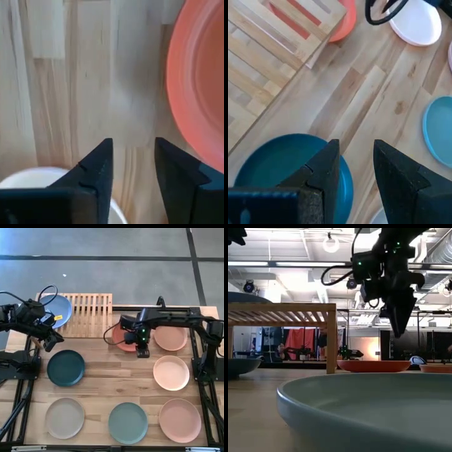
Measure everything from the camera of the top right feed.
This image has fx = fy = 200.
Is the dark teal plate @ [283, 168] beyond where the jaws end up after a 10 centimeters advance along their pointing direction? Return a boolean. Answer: True
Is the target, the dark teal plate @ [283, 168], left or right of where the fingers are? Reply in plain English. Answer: To bring the tool in line with the dark teal plate @ [283, 168], nudge it left.
